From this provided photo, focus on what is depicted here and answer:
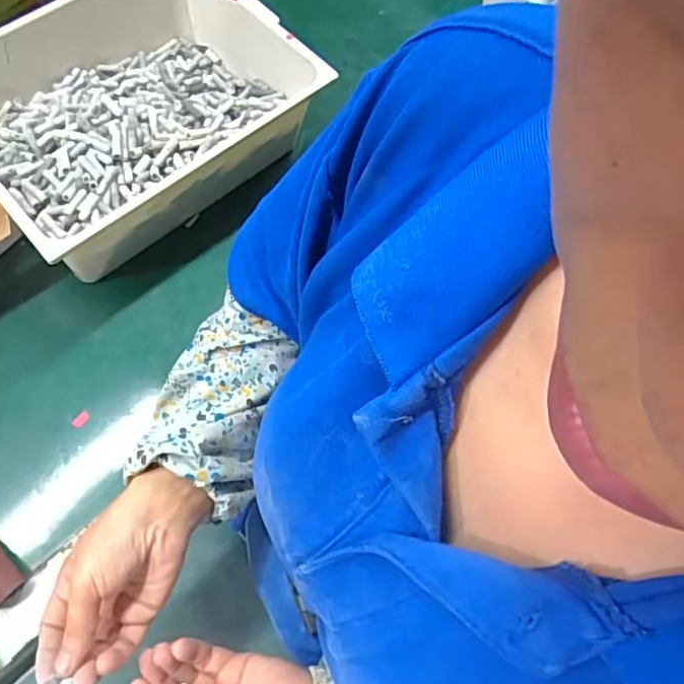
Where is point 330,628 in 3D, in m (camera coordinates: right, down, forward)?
(-0.008, 0.135, 0.302)

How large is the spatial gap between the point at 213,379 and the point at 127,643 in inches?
6.84

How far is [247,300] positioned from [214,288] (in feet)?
0.79

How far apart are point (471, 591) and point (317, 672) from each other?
199mm

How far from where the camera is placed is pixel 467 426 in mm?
236

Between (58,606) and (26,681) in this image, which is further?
(26,681)

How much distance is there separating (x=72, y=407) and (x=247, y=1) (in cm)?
47.6

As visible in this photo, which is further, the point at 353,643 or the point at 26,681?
the point at 26,681

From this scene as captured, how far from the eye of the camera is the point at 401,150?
9.81 inches

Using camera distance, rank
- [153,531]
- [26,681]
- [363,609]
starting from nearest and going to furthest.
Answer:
[363,609] < [153,531] < [26,681]

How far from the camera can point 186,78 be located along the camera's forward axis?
706 mm

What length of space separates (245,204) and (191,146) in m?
0.12

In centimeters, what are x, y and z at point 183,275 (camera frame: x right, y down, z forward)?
(-17.4, -7.2, 63.9)

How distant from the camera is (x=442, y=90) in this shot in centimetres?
23.0

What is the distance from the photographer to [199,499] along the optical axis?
0.39 m

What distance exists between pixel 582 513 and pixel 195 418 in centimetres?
25.6

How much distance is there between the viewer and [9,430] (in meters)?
0.56

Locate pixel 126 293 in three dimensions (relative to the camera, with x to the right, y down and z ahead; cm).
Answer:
(-23.4, -5.2, 62.9)

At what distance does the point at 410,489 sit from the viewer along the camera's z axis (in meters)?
0.23

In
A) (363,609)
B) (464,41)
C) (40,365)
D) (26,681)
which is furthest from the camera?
(40,365)

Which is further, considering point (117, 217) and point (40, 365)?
point (40, 365)

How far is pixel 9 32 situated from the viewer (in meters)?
0.59

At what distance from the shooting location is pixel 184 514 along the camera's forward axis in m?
0.39
